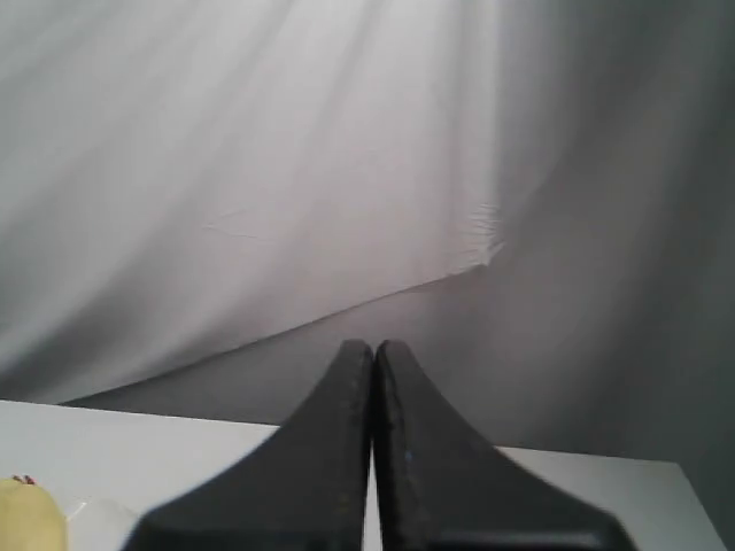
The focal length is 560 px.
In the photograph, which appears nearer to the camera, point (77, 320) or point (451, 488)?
point (451, 488)

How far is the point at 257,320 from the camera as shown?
1.02 m

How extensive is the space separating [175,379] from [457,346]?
0.54m

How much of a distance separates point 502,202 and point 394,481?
86.9cm

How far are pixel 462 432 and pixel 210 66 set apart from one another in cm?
92.7

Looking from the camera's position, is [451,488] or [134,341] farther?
[134,341]

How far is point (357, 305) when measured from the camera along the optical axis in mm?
993

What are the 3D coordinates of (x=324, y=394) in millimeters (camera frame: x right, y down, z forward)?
(-7, 23, 91)

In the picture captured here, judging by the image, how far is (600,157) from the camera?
86.9 centimetres

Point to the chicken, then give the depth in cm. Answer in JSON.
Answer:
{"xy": [29, 518], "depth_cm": 51.3}

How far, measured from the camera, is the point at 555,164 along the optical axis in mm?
882

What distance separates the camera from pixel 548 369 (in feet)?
3.19

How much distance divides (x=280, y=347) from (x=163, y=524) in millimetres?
1006

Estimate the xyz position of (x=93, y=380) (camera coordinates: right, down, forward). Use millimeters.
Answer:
(-529, 248, 1108)

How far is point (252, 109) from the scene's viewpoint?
924 millimetres

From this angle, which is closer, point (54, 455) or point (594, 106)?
point (54, 455)

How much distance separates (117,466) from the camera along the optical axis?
71.5 cm

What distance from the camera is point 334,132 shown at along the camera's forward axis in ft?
3.00
